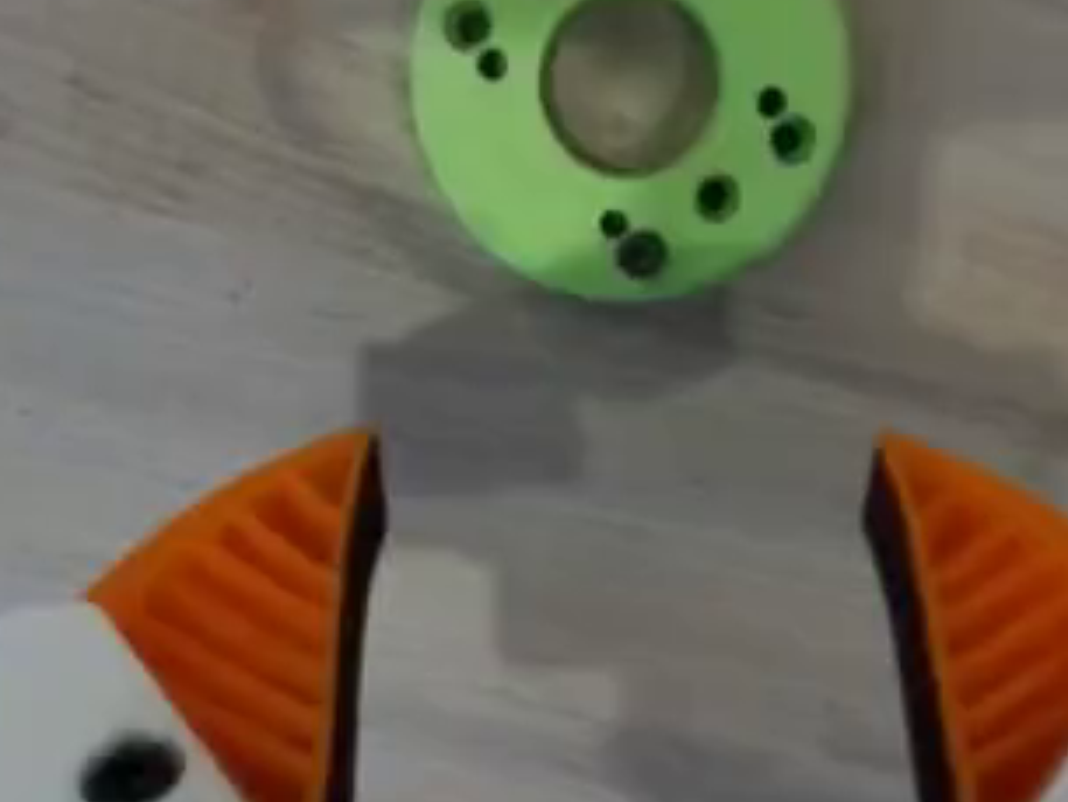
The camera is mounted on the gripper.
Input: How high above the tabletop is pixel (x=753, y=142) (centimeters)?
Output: 1.9
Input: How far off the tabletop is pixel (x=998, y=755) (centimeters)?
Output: 20.6
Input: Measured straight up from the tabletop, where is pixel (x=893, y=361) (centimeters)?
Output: 0.0
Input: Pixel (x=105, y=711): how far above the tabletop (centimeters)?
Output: 17.5
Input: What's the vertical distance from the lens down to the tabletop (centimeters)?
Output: 28.3
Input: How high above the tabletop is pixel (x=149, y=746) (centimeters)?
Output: 17.8
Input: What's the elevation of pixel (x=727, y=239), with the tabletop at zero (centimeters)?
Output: 1.8
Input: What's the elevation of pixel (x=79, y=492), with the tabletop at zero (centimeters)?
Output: 0.0
